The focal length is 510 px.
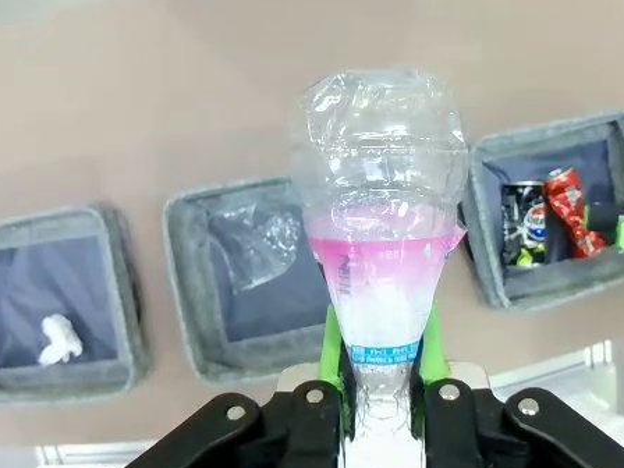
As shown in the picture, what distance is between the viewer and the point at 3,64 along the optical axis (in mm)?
600

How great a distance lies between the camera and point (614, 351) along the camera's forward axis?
1.660 m

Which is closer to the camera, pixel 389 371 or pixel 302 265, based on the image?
pixel 389 371

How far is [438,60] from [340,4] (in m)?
0.152

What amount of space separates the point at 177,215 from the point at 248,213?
9.4 cm

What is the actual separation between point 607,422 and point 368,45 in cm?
65.9

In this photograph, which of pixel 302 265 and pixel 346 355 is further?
pixel 302 265

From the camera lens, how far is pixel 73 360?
610 millimetres

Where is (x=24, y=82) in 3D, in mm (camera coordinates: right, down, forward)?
(-404, -202, 603)

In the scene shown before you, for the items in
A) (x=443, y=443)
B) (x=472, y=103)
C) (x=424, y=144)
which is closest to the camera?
(x=443, y=443)

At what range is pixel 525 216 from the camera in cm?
60.8

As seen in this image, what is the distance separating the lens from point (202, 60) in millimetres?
618

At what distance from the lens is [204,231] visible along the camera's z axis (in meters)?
0.612

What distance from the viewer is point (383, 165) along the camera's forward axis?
121 millimetres

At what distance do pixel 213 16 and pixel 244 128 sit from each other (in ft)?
0.528

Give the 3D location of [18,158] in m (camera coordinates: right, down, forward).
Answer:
(-0.402, -0.097, 0.605)

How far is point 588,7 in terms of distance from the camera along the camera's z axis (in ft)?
2.139

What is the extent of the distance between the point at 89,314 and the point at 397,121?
594mm

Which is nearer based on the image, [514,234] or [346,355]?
[346,355]

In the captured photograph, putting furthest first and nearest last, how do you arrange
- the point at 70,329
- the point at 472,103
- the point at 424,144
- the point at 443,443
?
the point at 472,103 → the point at 70,329 → the point at 424,144 → the point at 443,443

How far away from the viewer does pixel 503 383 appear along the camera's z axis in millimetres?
789

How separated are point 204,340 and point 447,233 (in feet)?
1.693

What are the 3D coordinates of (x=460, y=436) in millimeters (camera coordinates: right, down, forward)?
(31, 43, 98)
